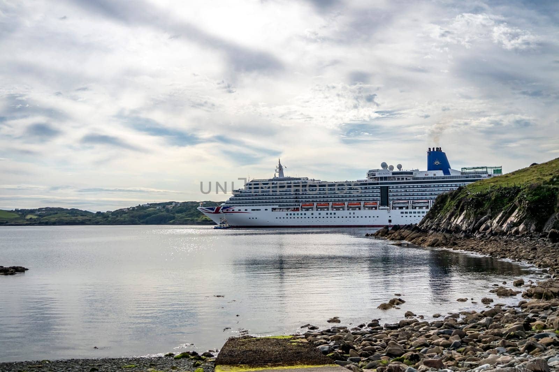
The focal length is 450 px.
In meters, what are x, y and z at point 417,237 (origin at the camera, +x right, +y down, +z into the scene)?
(17.77, 6.63, 57.59)

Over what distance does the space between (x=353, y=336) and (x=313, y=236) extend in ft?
202

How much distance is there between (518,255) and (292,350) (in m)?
26.8

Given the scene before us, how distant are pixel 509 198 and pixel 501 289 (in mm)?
31964

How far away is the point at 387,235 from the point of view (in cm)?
6719

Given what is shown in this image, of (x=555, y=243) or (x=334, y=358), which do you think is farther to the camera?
(x=555, y=243)

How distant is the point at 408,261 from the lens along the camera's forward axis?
33.2 meters

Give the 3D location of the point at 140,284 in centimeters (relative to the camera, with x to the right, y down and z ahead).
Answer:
(-765, 543, 2475)

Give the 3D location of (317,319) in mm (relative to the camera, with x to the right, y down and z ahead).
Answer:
(1299, 4550, 15211)

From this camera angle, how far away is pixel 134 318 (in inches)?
635

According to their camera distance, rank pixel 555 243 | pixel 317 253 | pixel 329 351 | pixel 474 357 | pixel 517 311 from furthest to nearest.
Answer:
pixel 317 253 → pixel 555 243 → pixel 517 311 → pixel 329 351 → pixel 474 357

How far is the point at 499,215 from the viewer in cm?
4522

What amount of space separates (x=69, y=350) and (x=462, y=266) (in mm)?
24295

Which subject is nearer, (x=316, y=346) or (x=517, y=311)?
(x=316, y=346)

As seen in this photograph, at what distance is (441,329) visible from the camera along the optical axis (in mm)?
11984

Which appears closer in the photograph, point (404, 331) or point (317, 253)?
point (404, 331)

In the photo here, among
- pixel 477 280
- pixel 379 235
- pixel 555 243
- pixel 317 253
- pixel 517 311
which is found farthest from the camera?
pixel 379 235

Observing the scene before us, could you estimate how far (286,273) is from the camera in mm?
27734

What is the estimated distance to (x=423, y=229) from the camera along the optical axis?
62.7 metres

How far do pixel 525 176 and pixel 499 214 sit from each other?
51.5 feet

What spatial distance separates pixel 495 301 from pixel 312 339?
907 cm

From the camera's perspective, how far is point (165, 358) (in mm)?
11234

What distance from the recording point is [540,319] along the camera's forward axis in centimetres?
1261
